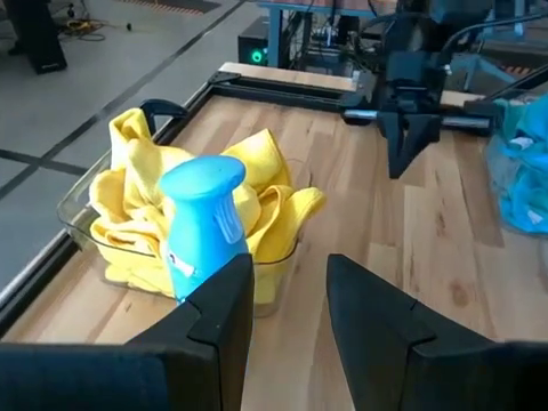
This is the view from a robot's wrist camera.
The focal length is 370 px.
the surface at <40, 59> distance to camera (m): 3.02
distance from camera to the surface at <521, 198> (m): 0.52
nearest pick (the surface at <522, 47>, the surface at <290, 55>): surface at <290, 55>
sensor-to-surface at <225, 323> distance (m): 0.06
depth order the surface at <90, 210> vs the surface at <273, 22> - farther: surface at <273, 22>
